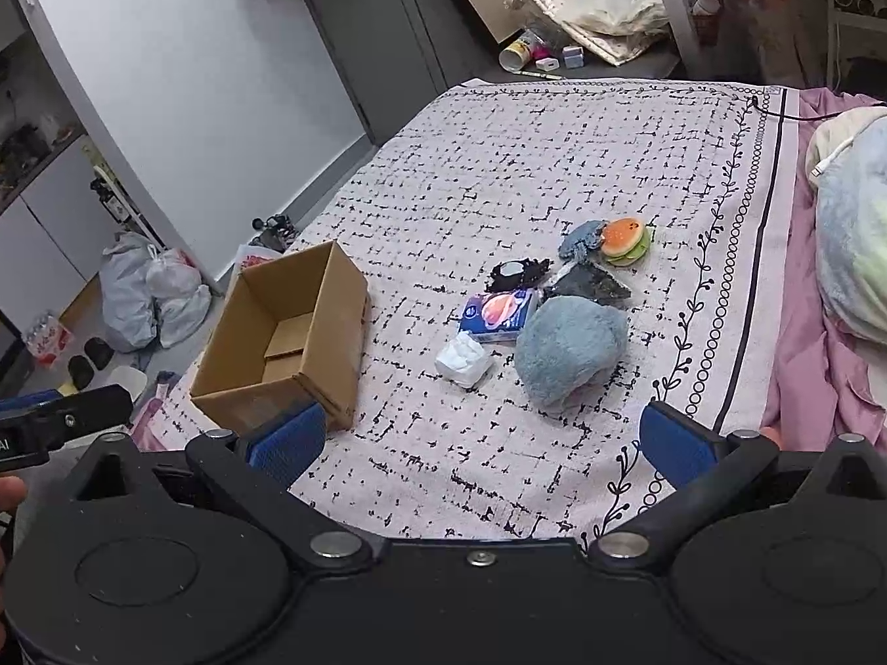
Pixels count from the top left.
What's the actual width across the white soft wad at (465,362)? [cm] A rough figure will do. 5 cm.
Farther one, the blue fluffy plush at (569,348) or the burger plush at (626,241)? The burger plush.
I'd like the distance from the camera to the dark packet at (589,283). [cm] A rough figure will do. 47 cm.
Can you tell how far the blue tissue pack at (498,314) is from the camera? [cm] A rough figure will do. 47 cm.
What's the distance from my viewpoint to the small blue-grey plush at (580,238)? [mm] 503 mm.
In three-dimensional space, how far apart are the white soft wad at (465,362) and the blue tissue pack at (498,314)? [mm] 59 mm.
